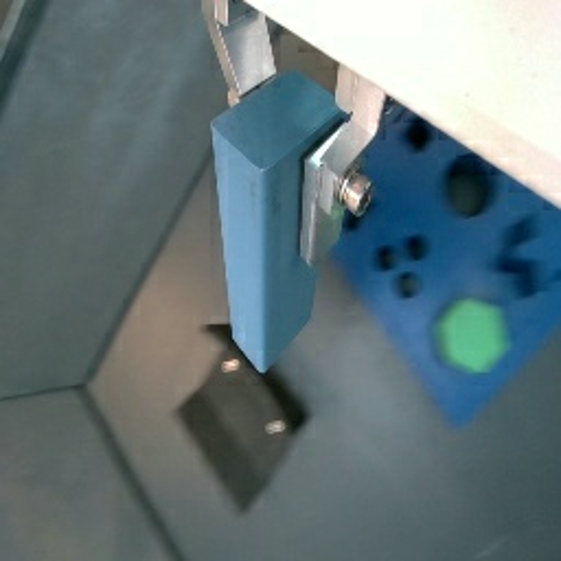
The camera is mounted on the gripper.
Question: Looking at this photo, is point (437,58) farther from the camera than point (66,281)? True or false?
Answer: False

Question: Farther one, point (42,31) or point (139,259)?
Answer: My answer is point (139,259).

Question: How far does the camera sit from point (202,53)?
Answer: Looks like 40.9 centimeters.

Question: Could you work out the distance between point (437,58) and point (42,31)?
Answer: Around 44.3 centimeters, point to point.

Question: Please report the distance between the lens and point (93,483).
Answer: Estimated at 44.8 centimeters.

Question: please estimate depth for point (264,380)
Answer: Depth: 36.4 centimeters.

